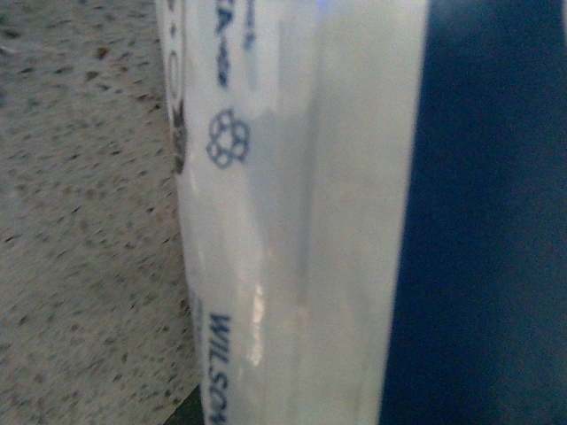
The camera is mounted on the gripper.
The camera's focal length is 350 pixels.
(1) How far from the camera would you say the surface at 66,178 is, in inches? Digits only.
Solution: 3.2
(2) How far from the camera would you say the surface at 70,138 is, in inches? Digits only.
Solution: 3.1
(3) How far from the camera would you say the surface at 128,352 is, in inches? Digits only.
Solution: 3.9
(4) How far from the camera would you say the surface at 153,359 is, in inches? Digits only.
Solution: 4.0
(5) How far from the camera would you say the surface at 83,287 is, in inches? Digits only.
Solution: 3.5
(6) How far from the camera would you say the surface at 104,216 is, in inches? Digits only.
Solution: 3.4
